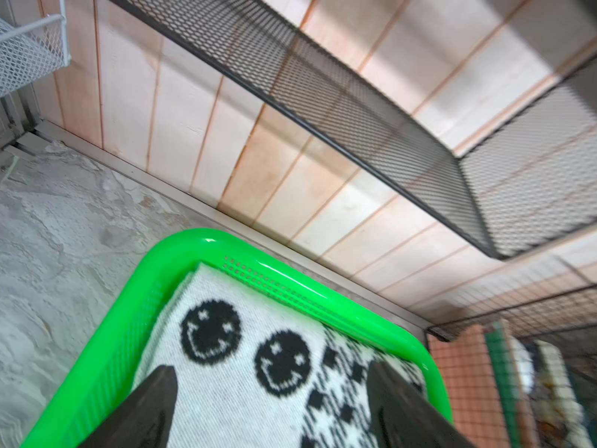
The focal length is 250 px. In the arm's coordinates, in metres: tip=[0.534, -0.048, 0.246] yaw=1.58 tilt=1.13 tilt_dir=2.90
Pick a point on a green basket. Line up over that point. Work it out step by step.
Green basket: pixel (95, 388)
Where the gripper would land: (188, 394)
Error right in the image ≈ -0.066 m
Error up in the image ≈ 0.002 m
Image right, in the arm's axes = (cos(yaw), sin(yaw)) = (cos(1.58), sin(1.58)) = (-0.009, 1.000)
Image up, in the arm's axes = (-sin(yaw), cos(yaw)) = (-1.000, -0.009)
Move = error right * image right + error up * image up = -0.066 * (-0.009, 1.000) + 0.002 * (-1.000, -0.009) = (-0.001, -0.066) m
Goal = tip + move = (0.534, -0.048) + (-0.001, -0.066) = (0.533, -0.114) m
Distance to move = sqrt((-0.001)^2 + (-0.066)^2) = 0.066 m
Lined up before the move (within 0.02 m)? 0.066 >= 0.02, so no
